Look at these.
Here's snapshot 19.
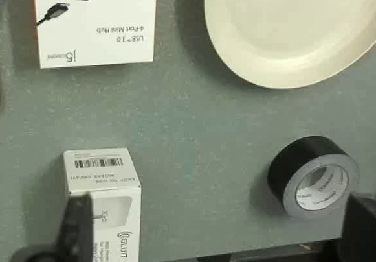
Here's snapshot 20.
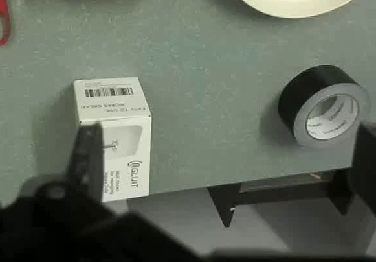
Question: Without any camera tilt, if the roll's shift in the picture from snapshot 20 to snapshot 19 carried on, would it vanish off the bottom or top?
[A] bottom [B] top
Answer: A

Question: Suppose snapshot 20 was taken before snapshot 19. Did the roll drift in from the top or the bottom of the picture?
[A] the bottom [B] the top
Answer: B

